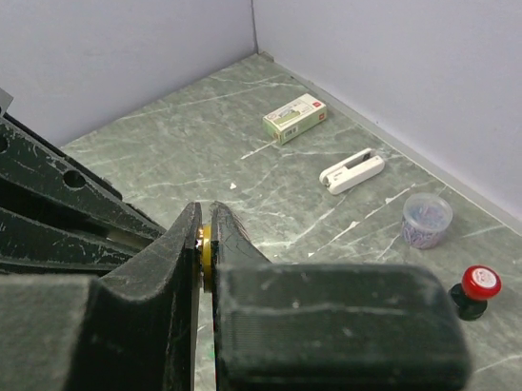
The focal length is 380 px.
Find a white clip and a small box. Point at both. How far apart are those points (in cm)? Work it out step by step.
White clip: at (364, 165), depth ≈ 60.3 cm
Small box: at (300, 114), depth ≈ 69.6 cm
Offset across the image ≈ 12.6 cm
Depth offset = 69.6 − 60.3 = 9.3 cm
Straight-line distance = √(offset across the image² + depth offset²) = √(12.6² + 9.3²) = 15.7 cm
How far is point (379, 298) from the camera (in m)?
0.033
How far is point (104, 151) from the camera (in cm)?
76.6
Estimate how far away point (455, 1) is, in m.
0.470
